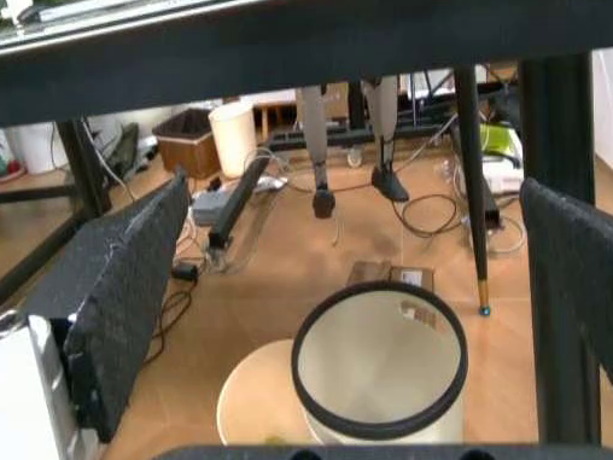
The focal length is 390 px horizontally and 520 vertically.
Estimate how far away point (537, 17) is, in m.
0.188
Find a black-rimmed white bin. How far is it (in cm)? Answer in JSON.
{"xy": [379, 354], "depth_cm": 62.6}
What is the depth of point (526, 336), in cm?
103.7
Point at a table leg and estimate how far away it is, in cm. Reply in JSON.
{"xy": [555, 83], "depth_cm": 24.9}
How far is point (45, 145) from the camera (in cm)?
269.8
